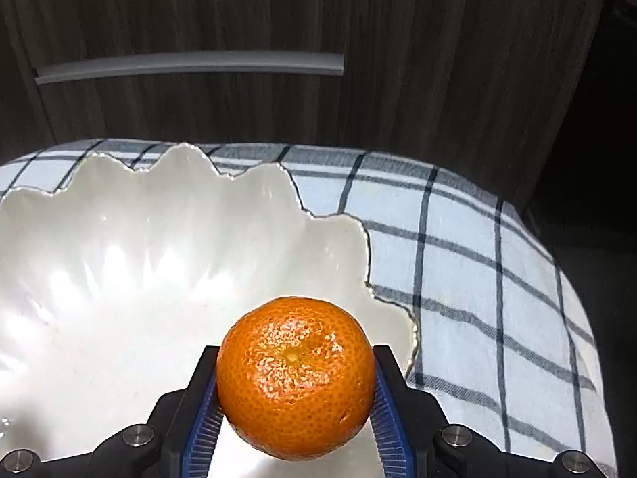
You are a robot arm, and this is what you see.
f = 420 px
Q: Which one is more distant from the lens: the checked cloth or the orange mandarin?
A: checked cloth
Q: In this image, is the orange mandarin narrower than 2 cm?
A: No
Q: From where this photo was taken, how far away is the white scalloped bowl? Measure in cm.
A: 25.0
